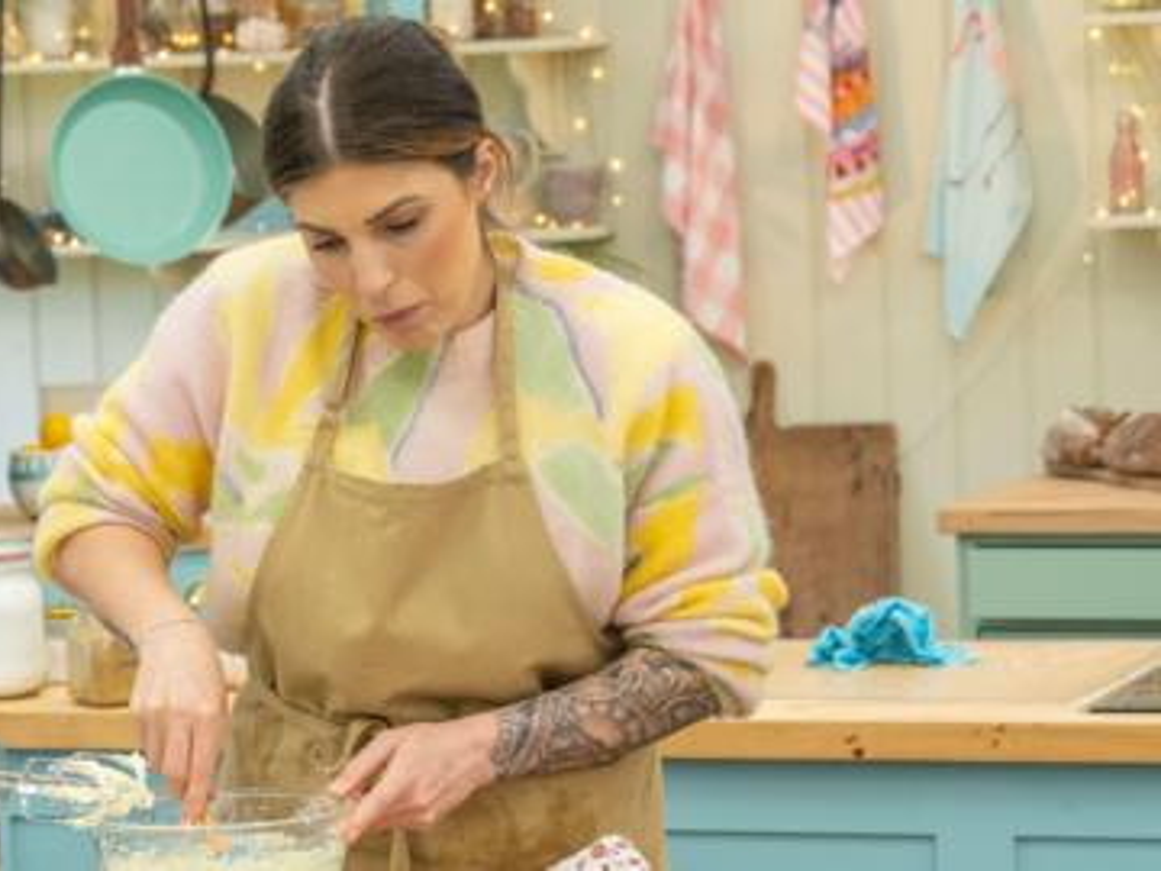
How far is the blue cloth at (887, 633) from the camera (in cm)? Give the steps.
Edges: (807, 654), (964, 648)
Actual size ≈ 19.9 cm
Apparent size = √((964 − 807)² + (654 − 648)²) = 157 px
Focal length ≈ 2790 px
Distance from the camera = focal length × actual size ÷ apparent size = 2790 × 19.9 ÷ 157 = 353.6 cm
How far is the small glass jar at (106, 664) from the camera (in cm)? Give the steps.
Edges: (87, 611), (87, 706)
Actual size ≈ 11.4 cm
Apparent size = 706 − 611 = 95 px
Distance from the camera = focal length × actual size ÷ apparent size = 2790 × 11.4 ÷ 95 = 334.8 cm
